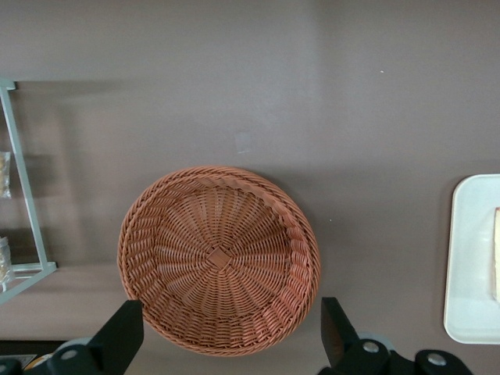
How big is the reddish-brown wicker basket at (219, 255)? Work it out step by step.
Real size ≈ 29.2 cm
Opposite edges: (118, 261), (319, 261)
Size in the image = 319 - 118 = 201 px
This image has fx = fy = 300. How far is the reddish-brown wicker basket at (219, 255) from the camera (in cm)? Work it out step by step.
Depth = focal length * real size / size in the image = 300 * 29.2 / 201 = 43.6 cm
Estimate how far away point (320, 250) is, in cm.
47.6
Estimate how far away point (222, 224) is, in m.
0.468
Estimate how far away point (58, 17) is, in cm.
44.7
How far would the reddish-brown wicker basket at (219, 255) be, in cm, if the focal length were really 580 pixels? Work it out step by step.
Depth = focal length * real size / size in the image = 580 * 29.2 / 201 = 84.3 cm
